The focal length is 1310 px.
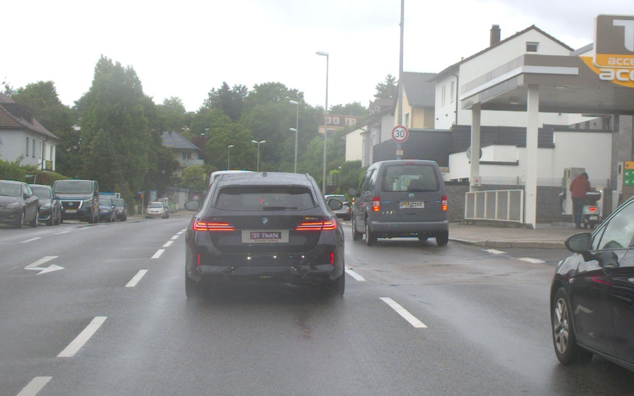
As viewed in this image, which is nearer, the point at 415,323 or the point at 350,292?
the point at 415,323

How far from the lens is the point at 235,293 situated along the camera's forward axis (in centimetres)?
1430

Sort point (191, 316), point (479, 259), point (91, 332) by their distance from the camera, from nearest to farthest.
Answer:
point (91, 332) < point (191, 316) < point (479, 259)

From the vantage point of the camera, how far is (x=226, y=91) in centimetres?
1430

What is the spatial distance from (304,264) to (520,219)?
2816 centimetres

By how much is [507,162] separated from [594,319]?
48756 mm

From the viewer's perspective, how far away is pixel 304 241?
47.1ft

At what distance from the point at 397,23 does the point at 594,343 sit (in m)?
36.2

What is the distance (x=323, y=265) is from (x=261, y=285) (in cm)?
73

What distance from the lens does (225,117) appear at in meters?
14.3

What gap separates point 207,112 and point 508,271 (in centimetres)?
709

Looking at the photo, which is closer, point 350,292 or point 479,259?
point 350,292

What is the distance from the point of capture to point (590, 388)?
947 centimetres

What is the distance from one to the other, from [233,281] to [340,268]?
120 cm

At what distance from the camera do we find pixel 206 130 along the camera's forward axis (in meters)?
14.3

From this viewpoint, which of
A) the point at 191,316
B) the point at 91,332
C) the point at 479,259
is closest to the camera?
the point at 91,332

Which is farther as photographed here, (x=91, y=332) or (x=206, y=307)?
(x=206, y=307)

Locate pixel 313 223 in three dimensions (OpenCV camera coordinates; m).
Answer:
(-0.04, 0.28, 14.45)

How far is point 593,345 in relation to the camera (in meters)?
9.73

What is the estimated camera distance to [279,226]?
14311mm

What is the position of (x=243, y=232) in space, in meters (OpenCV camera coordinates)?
(-0.81, 0.38, 14.39)

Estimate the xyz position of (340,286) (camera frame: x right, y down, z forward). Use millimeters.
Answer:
(257, 960, 14323)

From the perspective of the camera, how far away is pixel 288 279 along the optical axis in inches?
563
